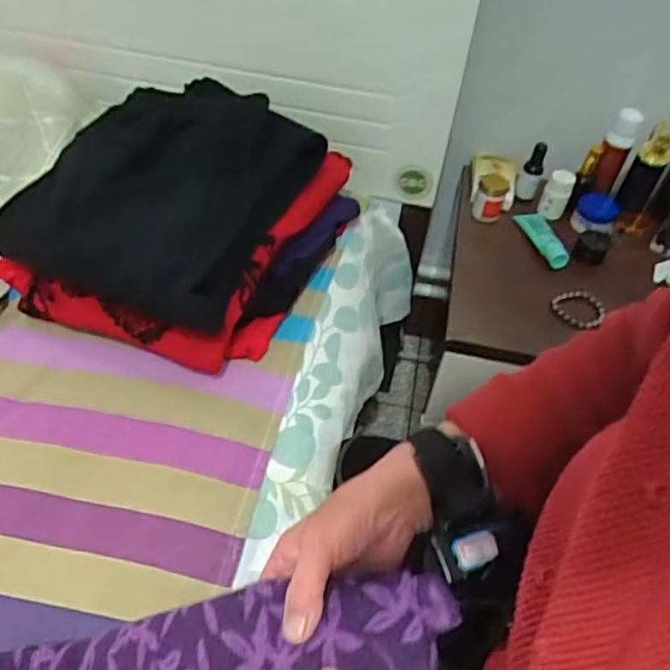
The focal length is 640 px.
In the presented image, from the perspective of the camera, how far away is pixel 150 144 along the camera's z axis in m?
0.721

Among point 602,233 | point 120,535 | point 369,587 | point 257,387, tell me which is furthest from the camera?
point 602,233

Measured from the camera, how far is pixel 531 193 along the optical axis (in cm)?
104.1

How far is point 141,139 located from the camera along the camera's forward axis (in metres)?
0.724

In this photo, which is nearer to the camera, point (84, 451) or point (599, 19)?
point (84, 451)

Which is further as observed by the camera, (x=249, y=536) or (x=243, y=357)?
(x=243, y=357)

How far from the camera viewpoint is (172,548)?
554 mm

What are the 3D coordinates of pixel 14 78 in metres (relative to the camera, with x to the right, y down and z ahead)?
(-0.436, -0.349, 0.875)

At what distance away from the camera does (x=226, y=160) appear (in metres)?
0.699

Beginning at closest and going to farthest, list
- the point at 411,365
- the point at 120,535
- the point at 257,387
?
1. the point at 120,535
2. the point at 257,387
3. the point at 411,365

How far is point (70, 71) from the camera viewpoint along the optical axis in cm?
91.2

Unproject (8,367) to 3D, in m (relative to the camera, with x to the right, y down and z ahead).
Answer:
(-0.345, 0.035, 0.679)

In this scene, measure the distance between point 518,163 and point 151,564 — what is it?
2.602 feet

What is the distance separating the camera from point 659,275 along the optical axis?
913 mm

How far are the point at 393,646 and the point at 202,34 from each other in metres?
0.756

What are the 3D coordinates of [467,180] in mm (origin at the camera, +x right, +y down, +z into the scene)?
(218, -255, 1065)

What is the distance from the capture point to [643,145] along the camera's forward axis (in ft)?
3.046

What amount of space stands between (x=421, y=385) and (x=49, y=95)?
0.837m

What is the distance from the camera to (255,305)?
70.3cm

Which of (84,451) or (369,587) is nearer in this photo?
(369,587)

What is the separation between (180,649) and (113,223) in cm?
43.4

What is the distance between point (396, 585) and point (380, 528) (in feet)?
0.112

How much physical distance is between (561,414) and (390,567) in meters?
0.148
